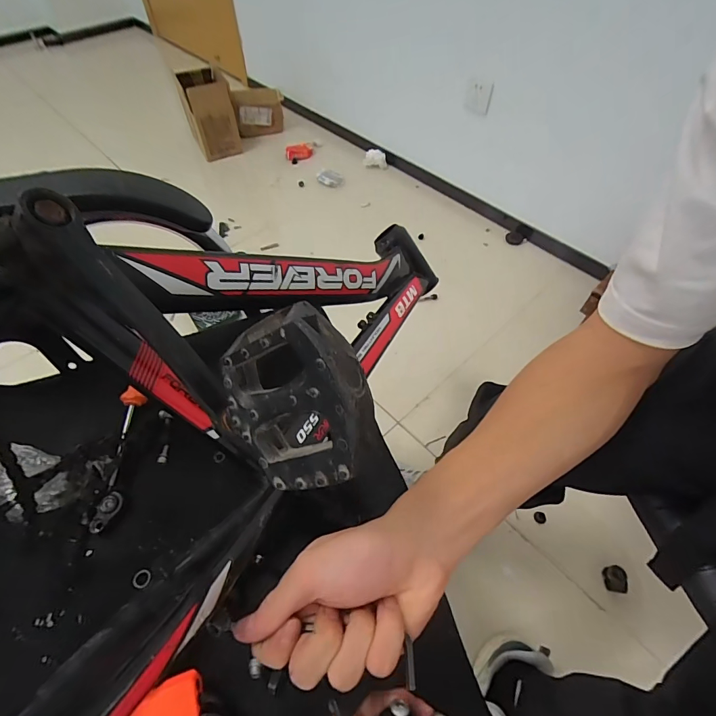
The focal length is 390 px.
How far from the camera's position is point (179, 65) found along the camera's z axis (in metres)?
1.78

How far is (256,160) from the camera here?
4.749ft

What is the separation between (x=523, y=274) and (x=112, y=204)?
1133 mm

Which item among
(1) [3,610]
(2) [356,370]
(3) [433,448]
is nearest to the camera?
(2) [356,370]

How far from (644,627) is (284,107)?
1947 mm

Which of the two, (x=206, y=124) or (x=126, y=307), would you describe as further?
(x=206, y=124)

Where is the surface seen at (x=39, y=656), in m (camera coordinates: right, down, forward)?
(-0.250, 0.234, 0.308)

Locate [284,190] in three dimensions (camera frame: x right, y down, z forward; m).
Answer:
(-0.263, -0.600, 1.407)

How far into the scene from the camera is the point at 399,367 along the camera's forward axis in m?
1.03

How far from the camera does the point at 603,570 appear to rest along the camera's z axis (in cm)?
74.9

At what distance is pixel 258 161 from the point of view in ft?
4.76

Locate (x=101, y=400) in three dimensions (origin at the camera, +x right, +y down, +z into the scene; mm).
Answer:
(-268, 45, 409)

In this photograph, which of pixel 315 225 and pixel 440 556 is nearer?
pixel 440 556

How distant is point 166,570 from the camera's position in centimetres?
28.8

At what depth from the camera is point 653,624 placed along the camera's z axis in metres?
0.69

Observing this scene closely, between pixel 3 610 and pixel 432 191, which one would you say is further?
pixel 432 191

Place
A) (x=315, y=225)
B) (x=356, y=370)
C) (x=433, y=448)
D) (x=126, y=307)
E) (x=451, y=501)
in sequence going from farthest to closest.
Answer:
1. (x=315, y=225)
2. (x=433, y=448)
3. (x=451, y=501)
4. (x=126, y=307)
5. (x=356, y=370)

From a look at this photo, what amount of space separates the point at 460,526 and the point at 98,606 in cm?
30.9

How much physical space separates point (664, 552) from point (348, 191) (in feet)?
4.29

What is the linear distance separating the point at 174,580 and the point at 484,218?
1.35 m

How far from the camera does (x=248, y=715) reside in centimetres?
29.2

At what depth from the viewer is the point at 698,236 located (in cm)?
24.1

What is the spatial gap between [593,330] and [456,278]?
943 mm
